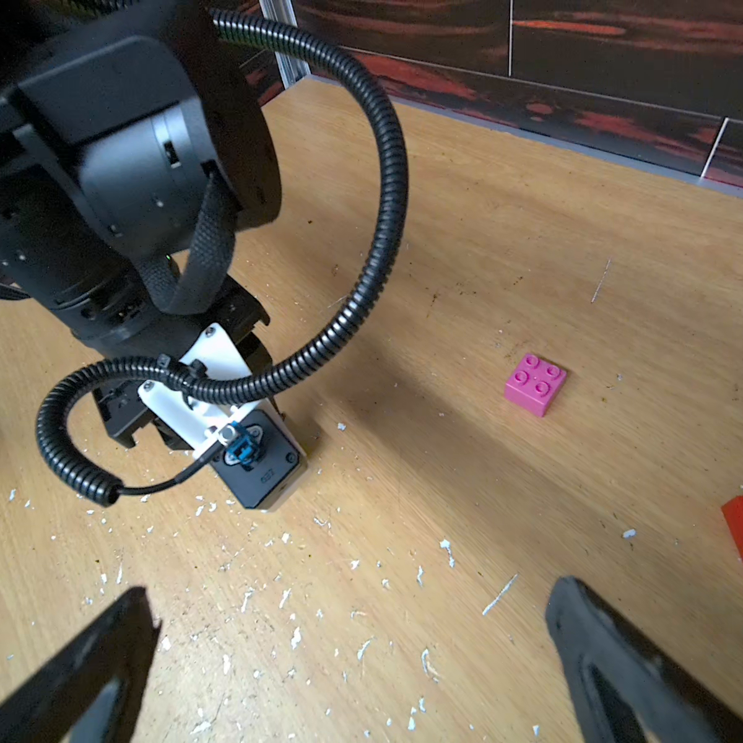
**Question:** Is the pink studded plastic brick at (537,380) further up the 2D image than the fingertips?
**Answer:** Yes

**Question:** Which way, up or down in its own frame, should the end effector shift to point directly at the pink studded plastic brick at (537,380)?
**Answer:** Down

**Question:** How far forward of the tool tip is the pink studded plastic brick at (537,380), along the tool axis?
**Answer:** 20.8 cm

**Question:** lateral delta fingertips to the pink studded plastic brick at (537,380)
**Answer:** Right: 14.1 cm

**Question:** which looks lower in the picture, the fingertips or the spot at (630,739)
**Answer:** The spot at (630,739)

